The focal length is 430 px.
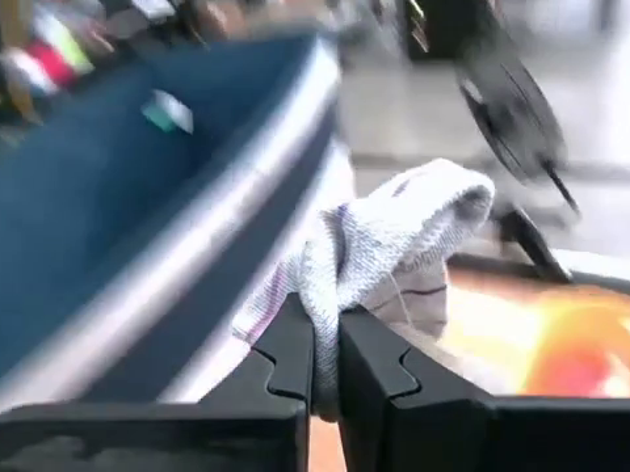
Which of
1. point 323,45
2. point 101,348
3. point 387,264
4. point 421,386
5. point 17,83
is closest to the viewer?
point 421,386

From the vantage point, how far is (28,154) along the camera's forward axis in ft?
1.358

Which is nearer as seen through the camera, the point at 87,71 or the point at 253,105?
the point at 253,105

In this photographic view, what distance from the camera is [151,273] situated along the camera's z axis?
0.197 metres

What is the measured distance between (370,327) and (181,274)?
0.152m

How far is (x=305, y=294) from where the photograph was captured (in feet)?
0.303

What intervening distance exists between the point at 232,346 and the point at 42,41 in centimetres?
264.6

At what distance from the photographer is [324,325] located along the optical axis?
0.088 m

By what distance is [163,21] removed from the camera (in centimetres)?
292.2

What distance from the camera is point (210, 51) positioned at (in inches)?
16.91

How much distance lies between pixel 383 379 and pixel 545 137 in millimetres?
1678

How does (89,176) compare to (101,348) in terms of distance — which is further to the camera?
(89,176)

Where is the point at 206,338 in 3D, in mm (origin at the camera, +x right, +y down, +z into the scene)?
(-64, 61, 248)

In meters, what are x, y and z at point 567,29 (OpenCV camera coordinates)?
(1.375, -1.131, 2.421)

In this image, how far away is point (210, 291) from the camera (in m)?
0.239

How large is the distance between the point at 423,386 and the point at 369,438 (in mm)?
14

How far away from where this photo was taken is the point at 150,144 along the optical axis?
0.506 meters

